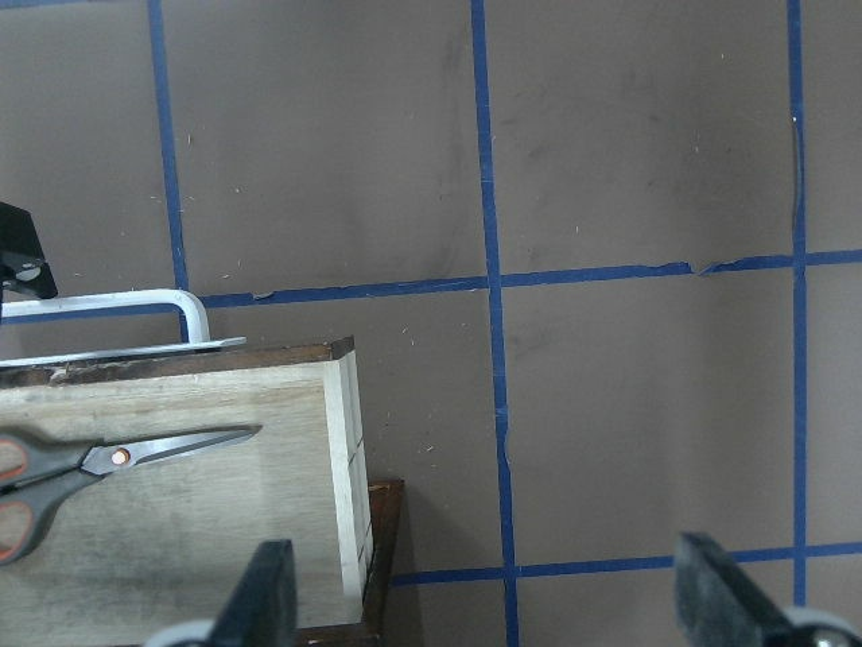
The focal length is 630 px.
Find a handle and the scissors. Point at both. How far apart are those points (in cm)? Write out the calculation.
Handle: pixel (28, 508), depth ~ 36.9 cm
Scissors: pixel (46, 472), depth ~ 36.7 cm
Offset across the image ~ 2.5 cm
Depth offset = 36.9 - 36.7 = 0.2 cm
Distance = sqrt(offset across the image**2 + depth offset**2) = sqrt(2.5**2 + 0.2**2) = 2.5 cm
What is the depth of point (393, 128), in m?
0.47
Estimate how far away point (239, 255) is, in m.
0.48
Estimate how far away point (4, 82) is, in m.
0.47
